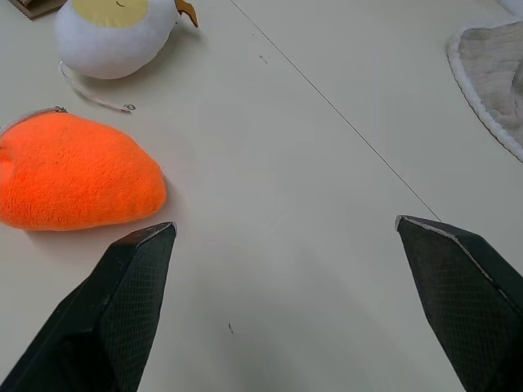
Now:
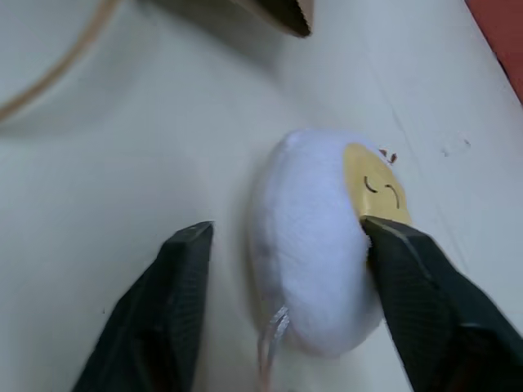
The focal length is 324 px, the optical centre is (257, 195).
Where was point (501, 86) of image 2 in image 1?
out of view
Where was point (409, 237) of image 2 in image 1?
on the gripper
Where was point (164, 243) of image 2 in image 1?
on the gripper
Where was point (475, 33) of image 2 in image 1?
out of view
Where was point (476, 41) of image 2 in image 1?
out of view
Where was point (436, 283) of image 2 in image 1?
on the gripper
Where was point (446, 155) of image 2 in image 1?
out of view
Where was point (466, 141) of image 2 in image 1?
out of view
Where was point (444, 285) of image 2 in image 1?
on the gripper
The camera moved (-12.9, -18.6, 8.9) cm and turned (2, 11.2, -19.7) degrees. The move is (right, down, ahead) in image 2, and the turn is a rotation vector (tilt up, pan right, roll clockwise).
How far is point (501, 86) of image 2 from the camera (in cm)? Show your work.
In image 1: out of view, so can't triangulate
Estimated depth ~ 35.4 cm
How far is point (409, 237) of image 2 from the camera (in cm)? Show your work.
In image 1: it moves with the camera, so can't triangulate
Estimated depth ~ 7.7 cm
